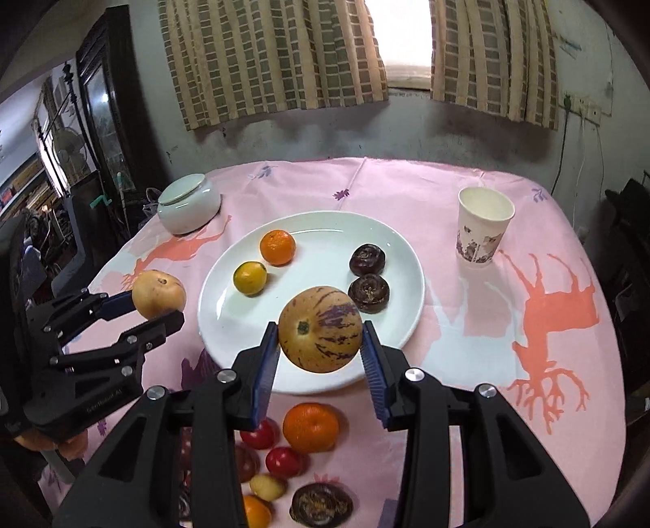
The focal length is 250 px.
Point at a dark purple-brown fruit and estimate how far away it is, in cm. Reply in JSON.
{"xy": [369, 259], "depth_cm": 28.0}
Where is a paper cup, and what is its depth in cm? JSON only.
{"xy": [482, 228], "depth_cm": 22.4}
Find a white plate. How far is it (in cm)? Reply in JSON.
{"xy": [233, 321], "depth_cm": 27.1}
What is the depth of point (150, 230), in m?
0.47
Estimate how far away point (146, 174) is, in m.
1.10
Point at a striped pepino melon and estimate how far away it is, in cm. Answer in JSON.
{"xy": [319, 327], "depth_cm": 10.3}
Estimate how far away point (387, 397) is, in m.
0.07
